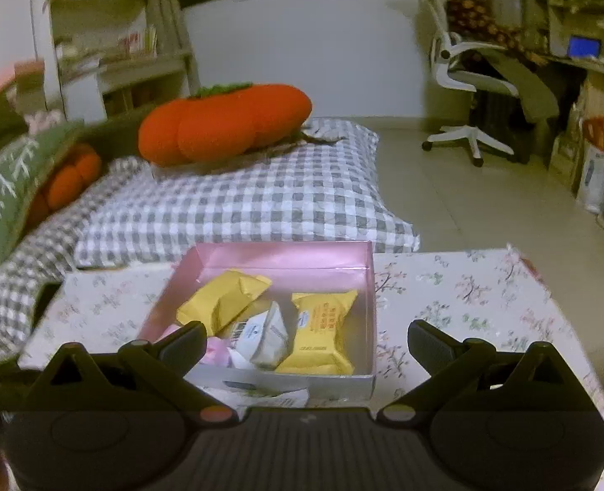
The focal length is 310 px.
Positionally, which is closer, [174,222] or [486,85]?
[174,222]

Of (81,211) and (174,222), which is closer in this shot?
(174,222)

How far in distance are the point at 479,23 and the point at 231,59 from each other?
1.59m

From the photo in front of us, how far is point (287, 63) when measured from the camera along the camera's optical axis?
1.85 m

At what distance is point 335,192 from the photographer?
462mm

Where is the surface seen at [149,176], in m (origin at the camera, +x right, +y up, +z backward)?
(-0.331, 0.150, -0.605)

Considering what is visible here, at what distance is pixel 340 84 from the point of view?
1913 millimetres

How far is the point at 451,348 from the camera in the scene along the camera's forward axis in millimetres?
86

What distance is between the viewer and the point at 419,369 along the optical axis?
10.99 inches

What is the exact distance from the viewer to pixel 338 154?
1.934 feet

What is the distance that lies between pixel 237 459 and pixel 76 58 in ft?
5.16

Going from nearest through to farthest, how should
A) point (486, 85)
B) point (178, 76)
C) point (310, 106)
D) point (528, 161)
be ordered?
point (310, 106) < point (486, 85) < point (528, 161) < point (178, 76)

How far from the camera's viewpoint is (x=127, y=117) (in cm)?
71.3

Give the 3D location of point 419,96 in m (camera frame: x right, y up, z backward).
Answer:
(0.814, 1.041, -1.884)

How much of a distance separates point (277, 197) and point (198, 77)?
78.23 inches

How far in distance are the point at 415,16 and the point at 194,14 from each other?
151.1 centimetres

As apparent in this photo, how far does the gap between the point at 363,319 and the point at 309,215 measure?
6.74 inches

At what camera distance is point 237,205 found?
46.0 centimetres

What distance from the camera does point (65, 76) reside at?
952 mm

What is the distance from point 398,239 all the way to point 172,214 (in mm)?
353

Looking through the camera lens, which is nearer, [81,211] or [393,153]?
[81,211]

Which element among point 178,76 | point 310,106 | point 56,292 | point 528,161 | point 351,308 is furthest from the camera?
point 178,76

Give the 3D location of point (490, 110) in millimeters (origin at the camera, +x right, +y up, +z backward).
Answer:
(1104, 799, -1456)
